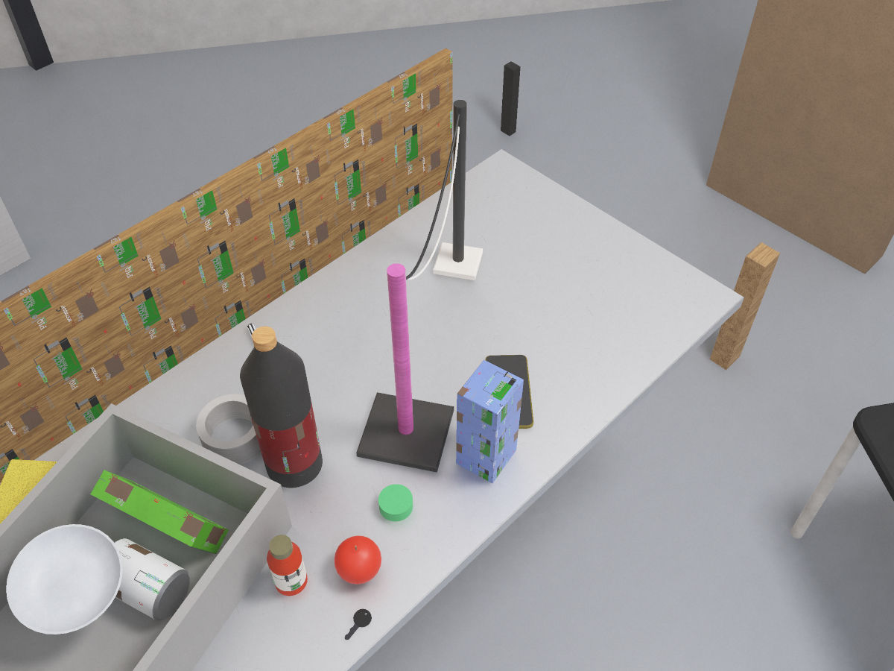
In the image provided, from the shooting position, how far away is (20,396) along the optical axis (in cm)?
155.2

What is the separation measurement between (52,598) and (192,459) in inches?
9.98

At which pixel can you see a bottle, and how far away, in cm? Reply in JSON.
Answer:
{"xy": [286, 566], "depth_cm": 123.1}

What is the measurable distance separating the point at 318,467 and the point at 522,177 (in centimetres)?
77.7

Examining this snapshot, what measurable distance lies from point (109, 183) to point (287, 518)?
6.347 feet

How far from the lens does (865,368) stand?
2.429m

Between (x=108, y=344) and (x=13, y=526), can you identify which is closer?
(x=13, y=526)

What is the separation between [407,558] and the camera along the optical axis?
4.354ft

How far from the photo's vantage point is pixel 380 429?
1454 mm

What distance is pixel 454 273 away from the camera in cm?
167.5

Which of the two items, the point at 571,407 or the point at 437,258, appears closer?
the point at 571,407

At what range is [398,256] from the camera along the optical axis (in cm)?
172.0

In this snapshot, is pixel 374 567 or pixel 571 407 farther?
pixel 571 407

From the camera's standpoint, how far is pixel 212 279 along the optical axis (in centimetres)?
173.6

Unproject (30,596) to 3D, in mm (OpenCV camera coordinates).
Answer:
(-548, 344, 1209)

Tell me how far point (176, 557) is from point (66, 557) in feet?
0.495

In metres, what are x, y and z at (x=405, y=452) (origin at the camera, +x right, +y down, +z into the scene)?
(-0.064, 0.182, 1.425)

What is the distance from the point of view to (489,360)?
61.06 inches
